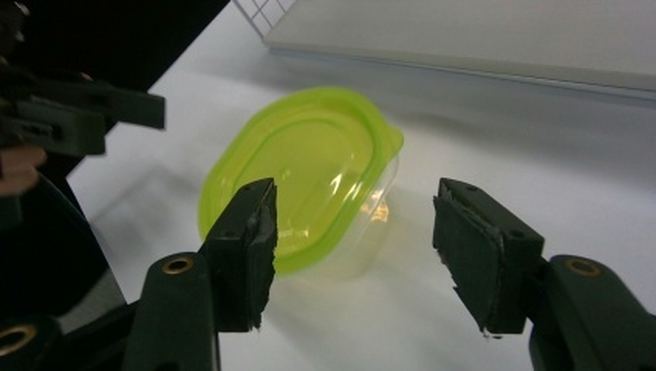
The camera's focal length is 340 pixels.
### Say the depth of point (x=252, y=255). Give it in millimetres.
74 millimetres

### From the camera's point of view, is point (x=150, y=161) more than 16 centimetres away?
Yes

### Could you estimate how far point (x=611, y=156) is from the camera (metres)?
0.155 metres

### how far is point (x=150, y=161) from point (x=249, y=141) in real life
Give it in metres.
0.228 metres

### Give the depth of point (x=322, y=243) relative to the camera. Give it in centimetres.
13.1 centimetres

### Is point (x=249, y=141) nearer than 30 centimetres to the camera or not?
Yes

